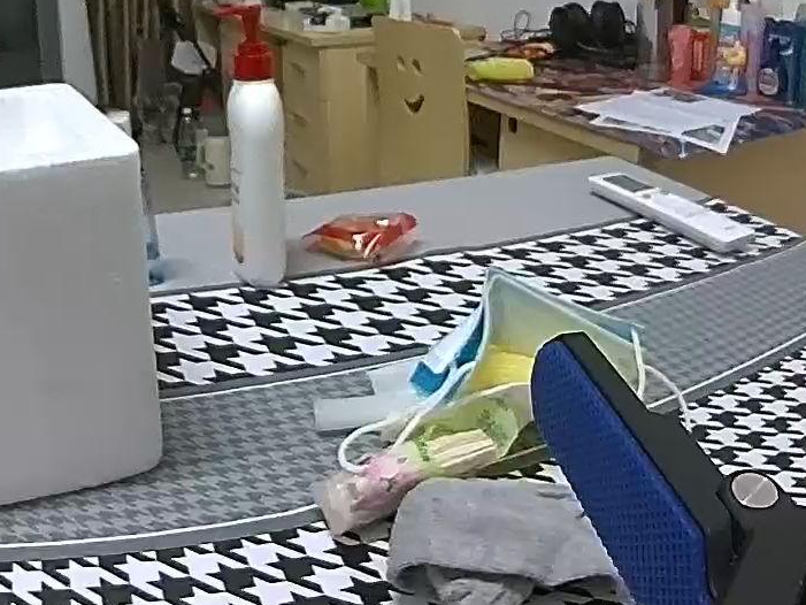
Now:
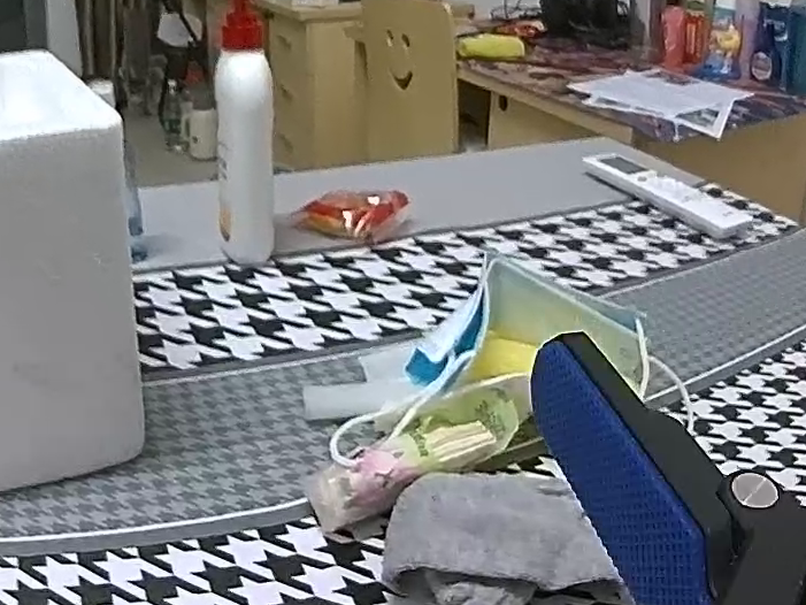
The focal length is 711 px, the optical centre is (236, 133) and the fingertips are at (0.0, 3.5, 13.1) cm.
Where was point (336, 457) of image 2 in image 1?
[344, 464]
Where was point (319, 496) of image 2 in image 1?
[328, 501]
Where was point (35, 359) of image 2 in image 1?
[56, 374]
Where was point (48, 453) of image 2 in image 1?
[69, 465]
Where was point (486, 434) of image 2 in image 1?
[488, 441]
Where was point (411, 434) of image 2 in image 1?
[414, 441]
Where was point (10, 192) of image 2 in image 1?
[32, 217]
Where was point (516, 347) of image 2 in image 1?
[517, 359]
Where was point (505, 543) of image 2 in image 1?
[504, 542]
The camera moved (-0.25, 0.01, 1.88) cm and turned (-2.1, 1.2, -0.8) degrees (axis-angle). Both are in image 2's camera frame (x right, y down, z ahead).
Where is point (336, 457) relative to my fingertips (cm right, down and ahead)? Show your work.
Same point in image 1: (344, 464)
Lens distortion: too large to triangulate
Estimated depth ≈ 26.8 cm
Right of the camera ≈ 4.1 cm
Down from the camera ≈ 13.3 cm
Offset = (right, down, depth) - fingertips = (4.1, 13.3, 26.8) - (0.0, 3.5, 13.1) = (4.1, 9.8, 13.7) cm
If I closed now, would that point be between the fingertips? no
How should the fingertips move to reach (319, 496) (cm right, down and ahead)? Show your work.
Same point in image 1: (328, 501)
Lens distortion: too large to triangulate
Estimated depth ≈ 25.4 cm
Right of the camera ≈ 3.3 cm
Down from the camera ≈ 14.4 cm
Offset = (right, down, depth) - fingertips = (3.3, 14.4, 25.4) - (0.0, 3.5, 13.1) = (3.3, 10.9, 12.3) cm
If I closed now, would that point be between the fingertips? no
